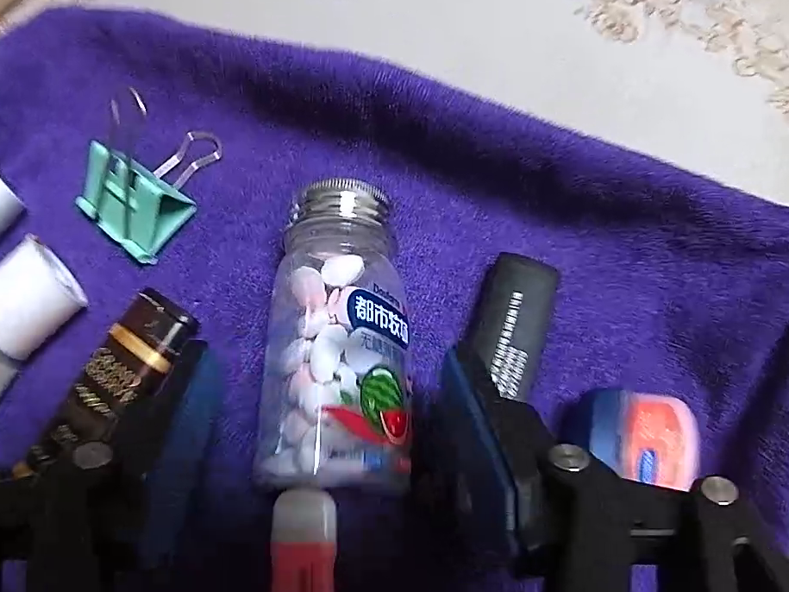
- How far should the jaws open to grab the jar at column 336, row 387?
Options: 1.4 cm | 2.3 cm | 3.6 cm | 0.9 cm
- 3.6 cm
- distance from the jar at column 336, row 387 to the green binder clip at column 130, row 201?
Options: 16.3 cm | 28.6 cm | 9.3 cm | 5.3 cm
- 9.3 cm
- Distance of the jar at column 336, row 387 from the lens?
Options: 6.6 cm | 12.3 cm
- 12.3 cm
- What depth would a depth sensor at the camera report for the pink highlighter at column 303, row 516?
Options: 8.2 cm | 11.5 cm | 16.2 cm | 22.7 cm
- 11.5 cm
